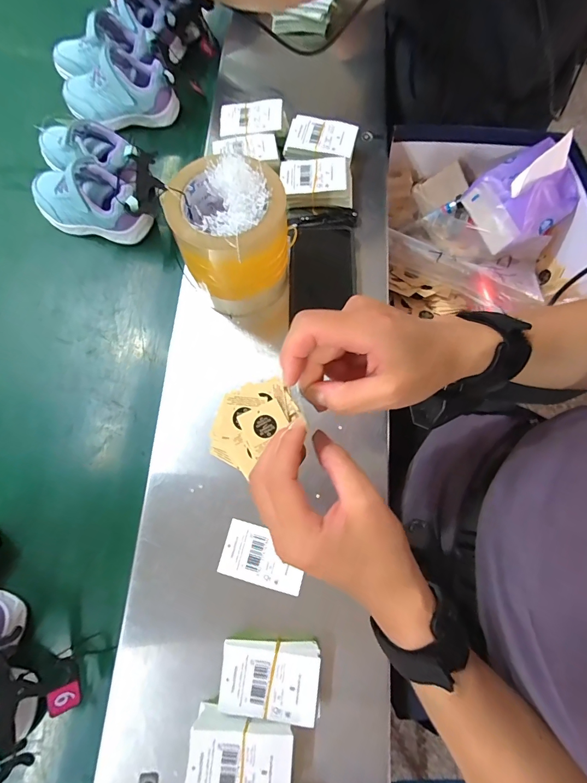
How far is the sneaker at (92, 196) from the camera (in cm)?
45.9
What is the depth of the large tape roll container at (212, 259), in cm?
36.7
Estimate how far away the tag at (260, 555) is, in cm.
34.5
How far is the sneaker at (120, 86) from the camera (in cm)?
50.9
